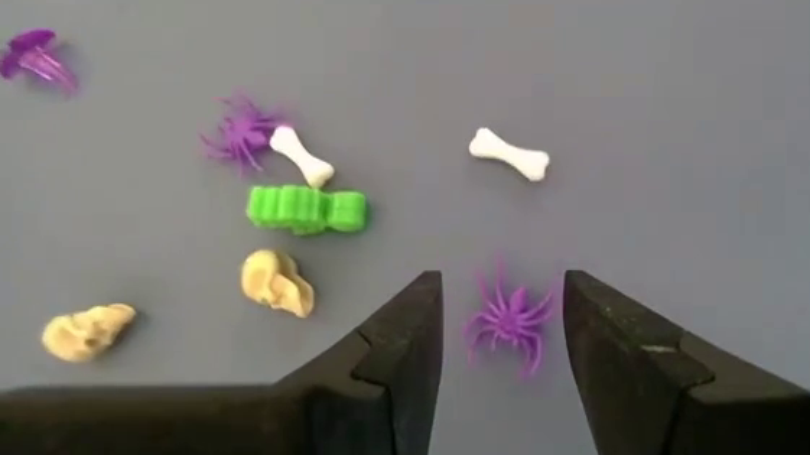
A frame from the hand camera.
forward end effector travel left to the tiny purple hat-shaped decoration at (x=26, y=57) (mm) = 91
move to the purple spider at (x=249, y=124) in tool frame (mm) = left: 83; up: 29; forward: 65
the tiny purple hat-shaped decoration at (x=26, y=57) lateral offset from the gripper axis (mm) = left: 176
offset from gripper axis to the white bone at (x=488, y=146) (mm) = left: 1; up: 25
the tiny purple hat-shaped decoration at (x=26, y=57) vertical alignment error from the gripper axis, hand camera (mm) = up: 50
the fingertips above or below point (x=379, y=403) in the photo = above
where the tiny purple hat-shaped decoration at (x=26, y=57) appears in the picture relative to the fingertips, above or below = above
